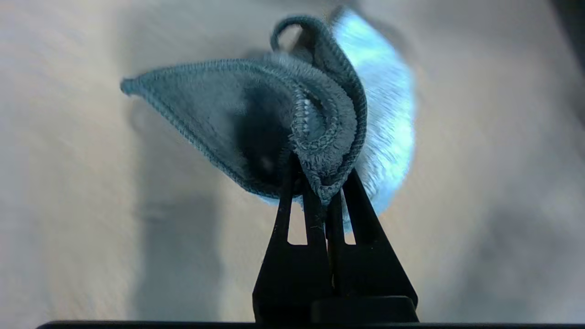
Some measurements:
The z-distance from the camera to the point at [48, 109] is 0.273 meters.
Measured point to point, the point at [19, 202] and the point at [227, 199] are 0.218 meters apart.
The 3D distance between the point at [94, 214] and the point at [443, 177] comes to 0.386 meters.
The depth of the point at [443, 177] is 0.327 meters.
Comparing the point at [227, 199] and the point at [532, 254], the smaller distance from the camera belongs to the point at [227, 199].
